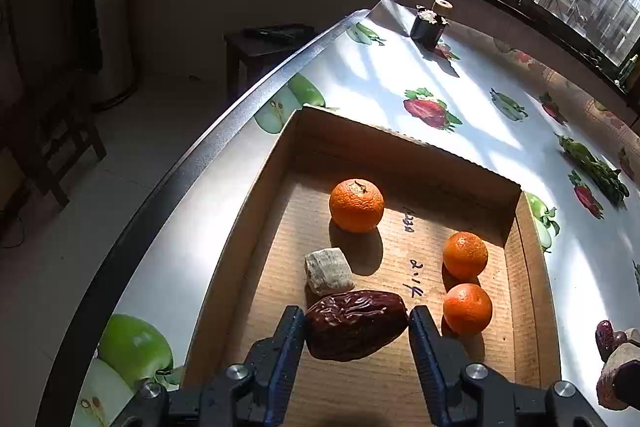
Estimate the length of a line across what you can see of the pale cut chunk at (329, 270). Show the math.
Actual size ≈ 2.5 cm
Edges: (306, 275), (349, 267)
Apparent size = √((349 - 306)² + (275 - 267)²) = 44 px
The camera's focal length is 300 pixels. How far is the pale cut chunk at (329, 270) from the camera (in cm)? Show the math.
Distance = focal length · actual size / apparent size = 300 · 2.5 / 44 = 17.0 cm
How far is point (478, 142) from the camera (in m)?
0.325
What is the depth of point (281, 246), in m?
0.187
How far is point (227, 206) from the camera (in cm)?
17.9
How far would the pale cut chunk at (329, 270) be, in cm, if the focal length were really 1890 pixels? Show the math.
Distance = focal length · actual size / apparent size = 1890 · 2.5 / 44 = 107.4 cm
